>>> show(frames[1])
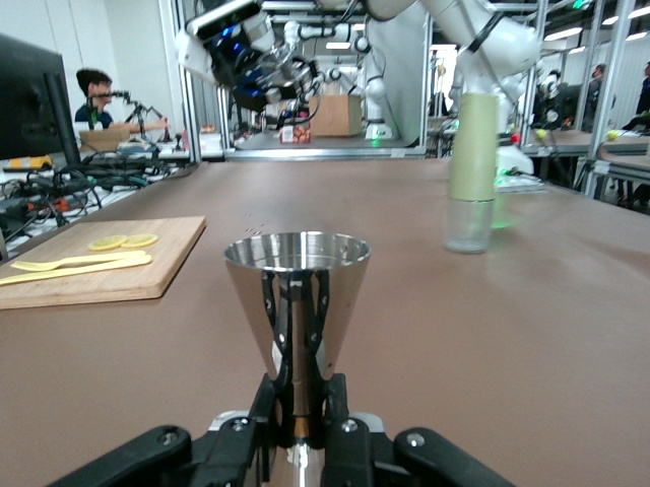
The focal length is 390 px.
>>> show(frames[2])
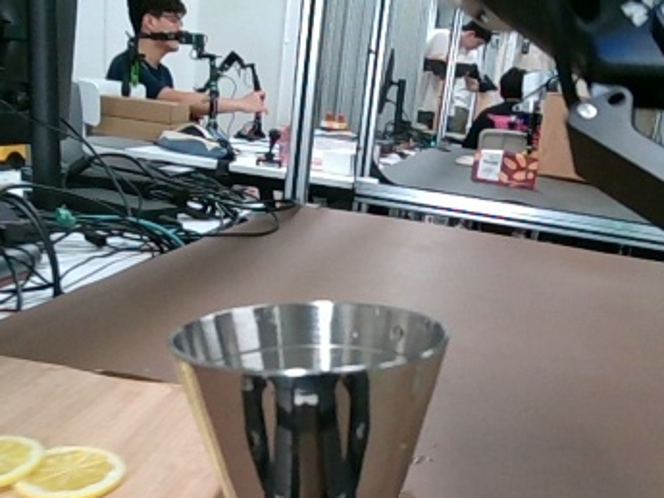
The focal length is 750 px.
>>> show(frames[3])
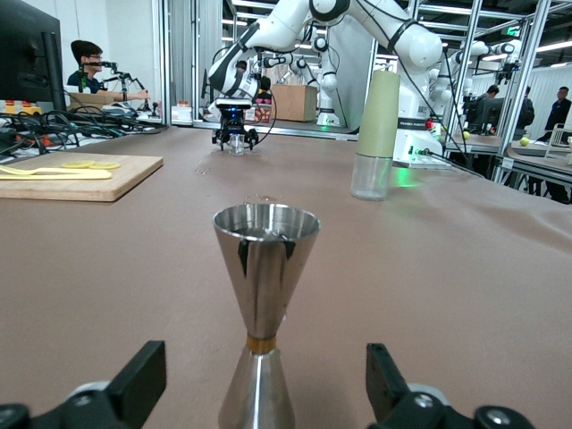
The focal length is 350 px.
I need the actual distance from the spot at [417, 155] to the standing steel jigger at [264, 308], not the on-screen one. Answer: 1.107 meters
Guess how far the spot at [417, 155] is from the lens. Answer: 1.143 meters
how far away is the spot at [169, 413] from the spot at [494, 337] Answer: 0.250 meters
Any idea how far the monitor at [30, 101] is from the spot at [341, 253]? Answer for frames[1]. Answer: 1.390 meters
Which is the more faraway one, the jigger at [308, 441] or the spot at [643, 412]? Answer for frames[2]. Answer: the spot at [643, 412]
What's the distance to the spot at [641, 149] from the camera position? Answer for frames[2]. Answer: 0.262 meters
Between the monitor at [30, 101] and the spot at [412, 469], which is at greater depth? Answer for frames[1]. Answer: the monitor at [30, 101]
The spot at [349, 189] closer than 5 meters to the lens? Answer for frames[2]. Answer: yes
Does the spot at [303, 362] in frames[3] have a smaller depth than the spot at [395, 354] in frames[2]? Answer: no
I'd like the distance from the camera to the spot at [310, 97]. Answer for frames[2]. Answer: 1.569 meters
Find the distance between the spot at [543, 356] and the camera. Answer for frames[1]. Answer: 0.357 meters
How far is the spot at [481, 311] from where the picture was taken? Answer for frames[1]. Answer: 0.439 meters
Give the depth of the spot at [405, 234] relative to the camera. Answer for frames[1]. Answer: 0.710 meters
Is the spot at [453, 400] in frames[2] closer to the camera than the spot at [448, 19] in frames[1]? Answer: yes
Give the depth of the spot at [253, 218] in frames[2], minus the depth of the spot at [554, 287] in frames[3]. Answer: 1.021 meters
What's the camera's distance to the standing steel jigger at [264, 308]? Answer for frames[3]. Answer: 0.157 meters
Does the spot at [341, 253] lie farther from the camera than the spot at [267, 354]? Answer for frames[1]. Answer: yes
